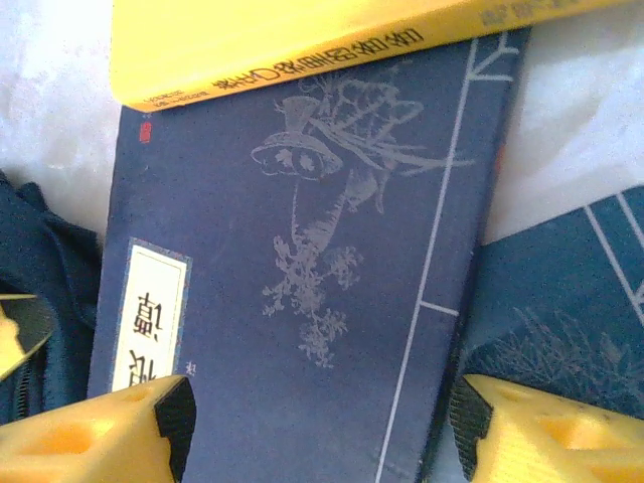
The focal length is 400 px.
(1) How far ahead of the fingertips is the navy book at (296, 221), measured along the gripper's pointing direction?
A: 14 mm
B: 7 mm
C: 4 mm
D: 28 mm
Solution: D: 28 mm
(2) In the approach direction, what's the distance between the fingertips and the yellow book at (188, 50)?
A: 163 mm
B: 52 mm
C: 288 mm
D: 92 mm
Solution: B: 52 mm
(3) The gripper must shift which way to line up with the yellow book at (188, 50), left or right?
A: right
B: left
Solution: B: left
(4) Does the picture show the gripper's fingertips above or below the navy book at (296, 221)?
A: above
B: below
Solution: B: below
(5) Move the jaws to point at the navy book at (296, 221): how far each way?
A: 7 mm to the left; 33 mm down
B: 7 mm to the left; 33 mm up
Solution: B: 7 mm to the left; 33 mm up
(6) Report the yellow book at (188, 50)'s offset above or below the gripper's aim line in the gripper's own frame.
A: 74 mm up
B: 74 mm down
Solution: A: 74 mm up
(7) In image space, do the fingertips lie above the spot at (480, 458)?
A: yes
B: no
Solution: A: yes
